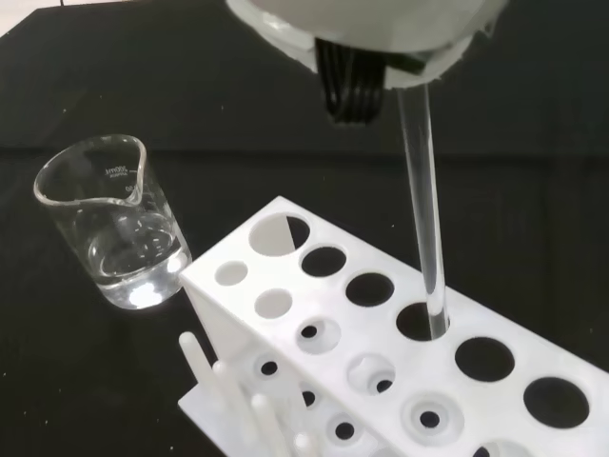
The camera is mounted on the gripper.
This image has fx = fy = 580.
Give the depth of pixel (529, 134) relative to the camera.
45.7 centimetres

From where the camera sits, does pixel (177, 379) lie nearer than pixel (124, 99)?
Yep

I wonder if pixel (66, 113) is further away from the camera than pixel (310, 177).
Yep

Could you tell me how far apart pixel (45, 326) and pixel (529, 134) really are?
38.3 centimetres

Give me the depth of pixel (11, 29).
82.6 centimetres

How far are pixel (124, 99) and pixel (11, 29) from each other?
34.1 centimetres

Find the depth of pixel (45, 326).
39.9 centimetres

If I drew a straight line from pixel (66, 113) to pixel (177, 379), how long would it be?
38.1 centimetres

